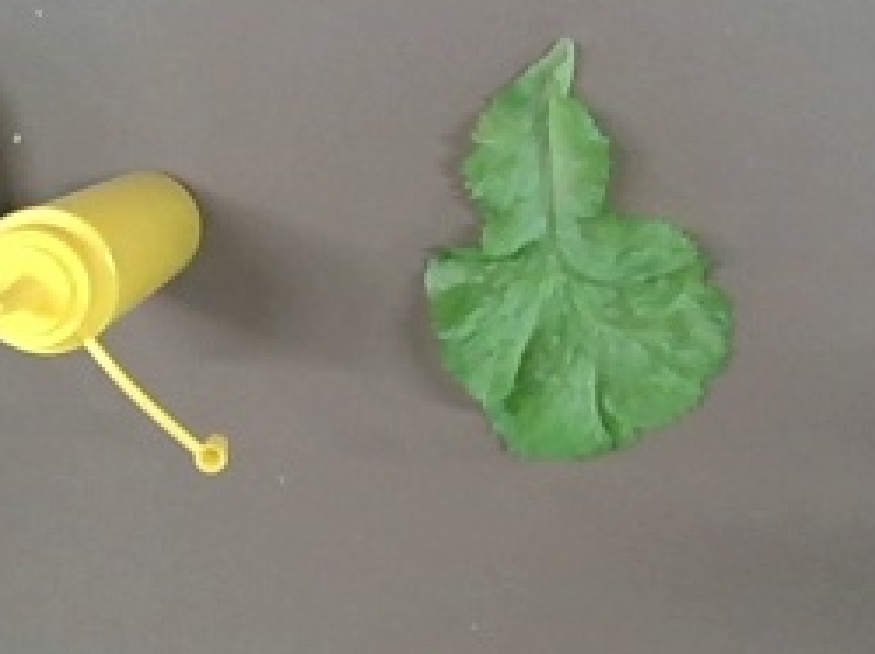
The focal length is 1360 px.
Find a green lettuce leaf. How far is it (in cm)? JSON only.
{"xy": [586, 316], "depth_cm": 56.0}
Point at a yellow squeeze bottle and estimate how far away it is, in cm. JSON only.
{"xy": [64, 264], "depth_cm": 41.7}
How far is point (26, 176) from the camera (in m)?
0.566
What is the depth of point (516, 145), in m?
0.551
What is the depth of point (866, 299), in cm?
56.6
